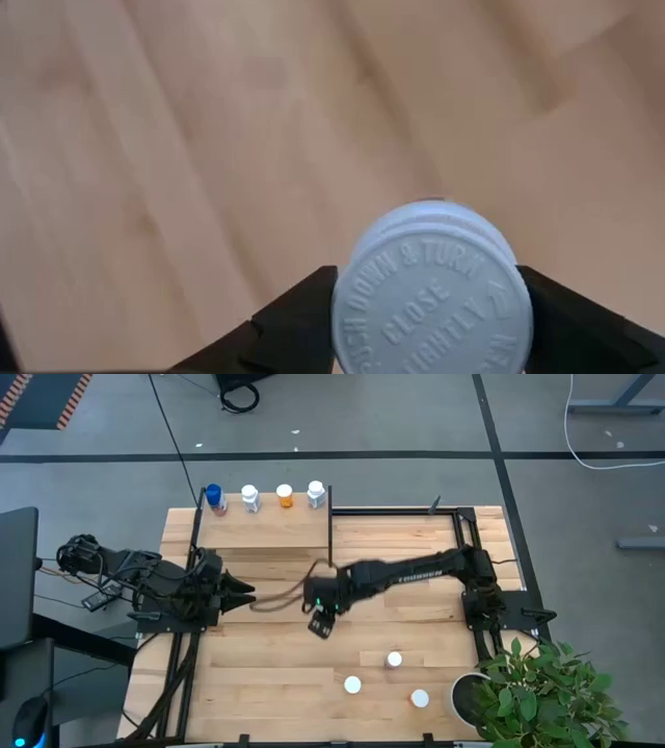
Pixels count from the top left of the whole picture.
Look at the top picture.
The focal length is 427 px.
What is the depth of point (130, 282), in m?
0.292
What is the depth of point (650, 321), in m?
0.224
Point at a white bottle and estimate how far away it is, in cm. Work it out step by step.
Location: (430, 314)
Edges: (331, 312), (532, 312)
Size in pixels = 532 - 331 = 201 px
Actual size ≈ 4.1 cm
Distance = focal length * actual size / size in pixels = 427 * 4.1 / 201 = 8.7 cm
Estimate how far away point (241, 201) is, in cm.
27.5
